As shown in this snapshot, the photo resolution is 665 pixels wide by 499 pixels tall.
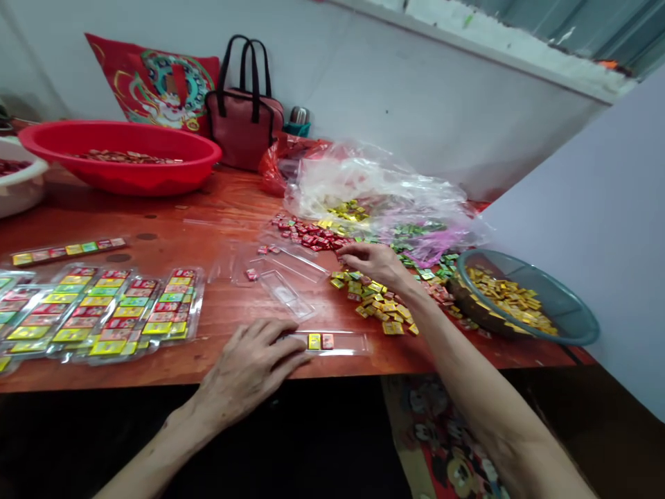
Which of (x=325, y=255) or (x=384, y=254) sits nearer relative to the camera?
(x=384, y=254)

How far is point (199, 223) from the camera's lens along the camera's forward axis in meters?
0.458

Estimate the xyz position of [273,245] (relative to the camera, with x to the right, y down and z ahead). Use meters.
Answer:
(-0.122, -0.011, 0.446)

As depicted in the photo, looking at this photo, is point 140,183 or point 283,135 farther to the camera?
point 283,135

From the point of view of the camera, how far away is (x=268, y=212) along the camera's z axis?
550 mm

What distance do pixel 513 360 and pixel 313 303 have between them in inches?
14.77

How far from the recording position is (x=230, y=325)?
305 millimetres

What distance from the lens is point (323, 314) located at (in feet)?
1.159

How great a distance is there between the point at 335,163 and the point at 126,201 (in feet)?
1.647

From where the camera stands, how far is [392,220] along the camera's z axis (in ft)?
1.850

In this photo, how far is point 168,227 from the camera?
43.1cm

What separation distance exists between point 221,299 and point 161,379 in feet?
0.429

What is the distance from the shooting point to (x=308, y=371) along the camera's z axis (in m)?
0.281

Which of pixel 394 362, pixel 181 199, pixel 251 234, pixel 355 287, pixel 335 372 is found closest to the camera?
pixel 335 372

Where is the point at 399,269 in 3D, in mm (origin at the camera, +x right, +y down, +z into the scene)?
(99, 40, 321)

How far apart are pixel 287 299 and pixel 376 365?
18.3 centimetres

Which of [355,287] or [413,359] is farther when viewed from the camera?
[355,287]

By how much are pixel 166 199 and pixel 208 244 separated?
0.750 feet

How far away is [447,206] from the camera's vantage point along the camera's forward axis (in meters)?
0.611

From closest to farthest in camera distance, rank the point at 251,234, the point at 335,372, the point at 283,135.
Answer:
the point at 335,372, the point at 251,234, the point at 283,135

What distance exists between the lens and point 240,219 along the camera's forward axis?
49.9cm

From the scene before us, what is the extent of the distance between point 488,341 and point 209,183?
80.7cm

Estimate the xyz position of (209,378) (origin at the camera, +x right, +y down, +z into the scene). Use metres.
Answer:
(-0.136, 0.190, 0.238)
